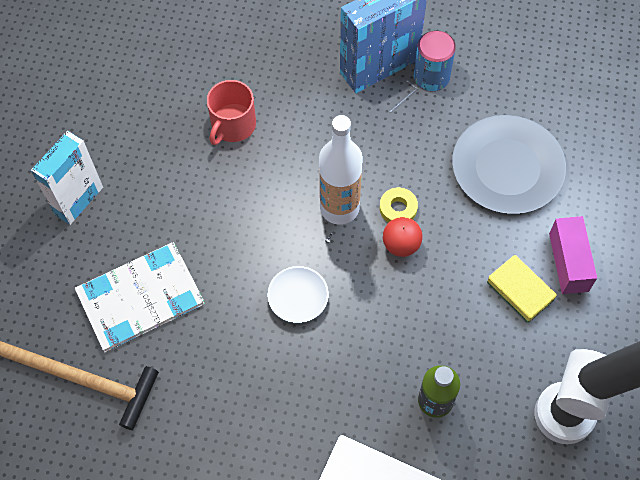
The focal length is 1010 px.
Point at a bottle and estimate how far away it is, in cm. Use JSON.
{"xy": [438, 391], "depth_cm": 165.7}
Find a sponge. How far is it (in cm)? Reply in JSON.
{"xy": [521, 288], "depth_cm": 183.1}
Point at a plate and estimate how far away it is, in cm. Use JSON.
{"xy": [509, 164], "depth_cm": 196.6}
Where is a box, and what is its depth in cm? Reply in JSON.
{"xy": [378, 39], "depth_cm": 192.1}
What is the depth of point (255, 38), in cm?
210.4
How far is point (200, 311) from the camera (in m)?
1.84
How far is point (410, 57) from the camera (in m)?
2.05
